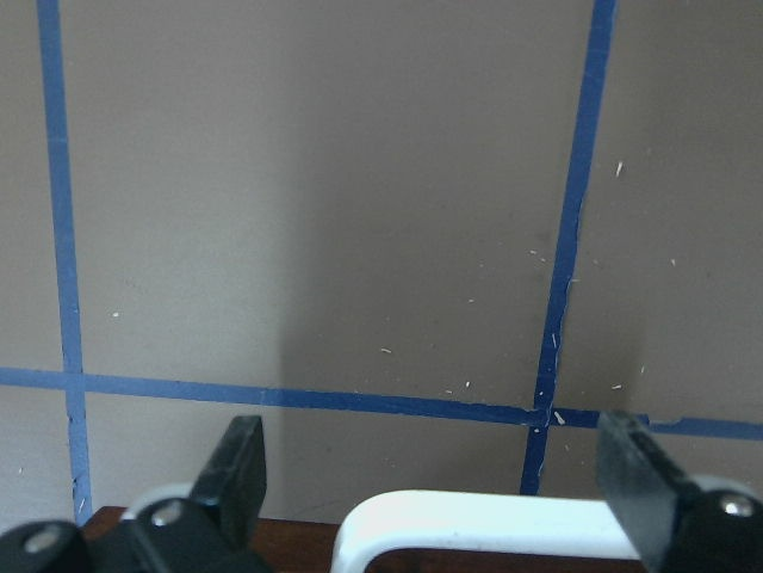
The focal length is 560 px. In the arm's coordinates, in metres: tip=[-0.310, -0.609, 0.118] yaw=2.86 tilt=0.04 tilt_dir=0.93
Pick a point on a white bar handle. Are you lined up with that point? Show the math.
White bar handle: at (477, 525)
Where the gripper would land: (422, 306)
Offset right in the image: about 0.013 m
Offset up in the image: about -0.026 m
Image right, in the arm's axes = (cos(yaw), sin(yaw)) = (cos(2.86), sin(2.86)) = (-0.961, 0.278)
Image up, in the arm's axes = (-sin(yaw), cos(yaw)) = (-0.278, -0.961)
Move = offset right * image right + offset up * image up = 0.013 * (-0.961, 0.278) + (-0.026) * (-0.278, -0.961) = (-0.005, 0.029) m
Goal = tip + move = (-0.310, -0.609) + (-0.005, 0.029) = (-0.315, -0.580) m
Distance to move = sqrt((-0.005)^2 + 0.029^2) = 0.029 m
Lined up (within 0.02 m)? 0.029 >= 0.02, so no
